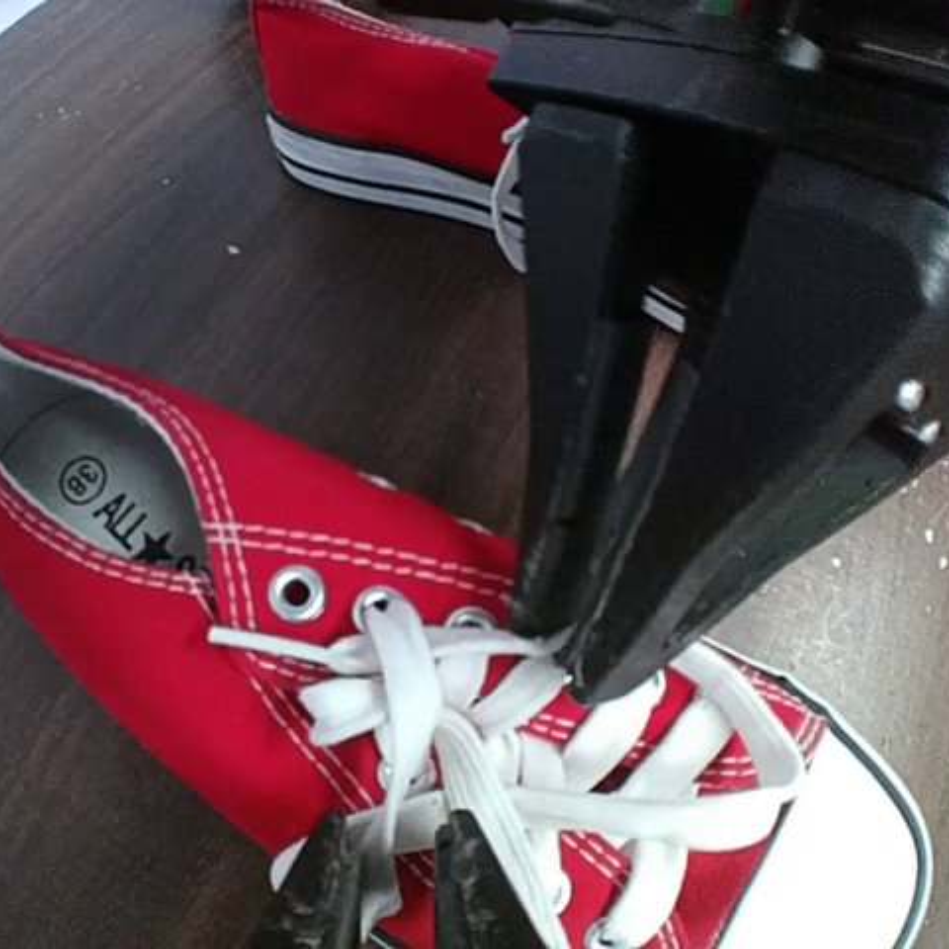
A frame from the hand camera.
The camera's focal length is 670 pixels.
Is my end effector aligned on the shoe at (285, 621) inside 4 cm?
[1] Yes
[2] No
1
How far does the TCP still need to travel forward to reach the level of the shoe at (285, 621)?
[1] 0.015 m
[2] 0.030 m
2
